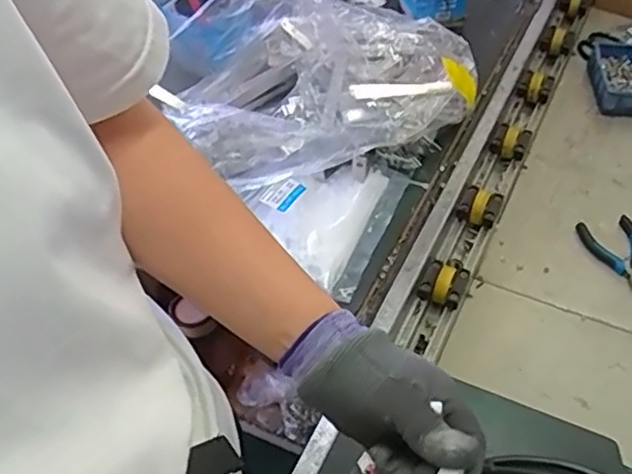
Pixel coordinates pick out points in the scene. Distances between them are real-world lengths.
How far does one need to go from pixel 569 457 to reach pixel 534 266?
30.7 cm

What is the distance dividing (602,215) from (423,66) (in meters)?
0.334

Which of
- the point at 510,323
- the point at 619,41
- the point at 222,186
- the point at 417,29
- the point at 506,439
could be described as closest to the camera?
the point at 222,186

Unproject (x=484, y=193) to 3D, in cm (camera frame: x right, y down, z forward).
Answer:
(23.2, -5.9, 83.8)

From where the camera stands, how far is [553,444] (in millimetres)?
579

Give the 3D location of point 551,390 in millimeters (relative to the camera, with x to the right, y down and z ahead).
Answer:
(281, 182, 709)

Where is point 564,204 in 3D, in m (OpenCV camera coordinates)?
(0.370, -0.047, 0.892)

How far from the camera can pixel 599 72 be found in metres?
1.015

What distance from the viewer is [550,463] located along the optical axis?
0.566m

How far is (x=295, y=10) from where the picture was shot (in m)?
0.847

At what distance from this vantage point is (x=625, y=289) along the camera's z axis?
2.589ft

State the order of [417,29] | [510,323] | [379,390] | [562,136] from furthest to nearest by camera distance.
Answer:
[562,136]
[417,29]
[510,323]
[379,390]

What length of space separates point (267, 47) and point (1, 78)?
26.63 inches

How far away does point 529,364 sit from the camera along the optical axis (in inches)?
28.91

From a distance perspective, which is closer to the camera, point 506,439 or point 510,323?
point 506,439

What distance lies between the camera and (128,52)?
36.1cm

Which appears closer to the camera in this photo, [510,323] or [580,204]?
[510,323]

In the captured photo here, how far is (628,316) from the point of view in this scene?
765 mm

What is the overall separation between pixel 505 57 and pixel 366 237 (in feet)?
1.473

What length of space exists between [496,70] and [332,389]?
740 mm

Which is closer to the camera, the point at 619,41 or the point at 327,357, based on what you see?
the point at 327,357

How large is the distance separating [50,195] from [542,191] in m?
0.787

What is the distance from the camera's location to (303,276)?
42.4 centimetres
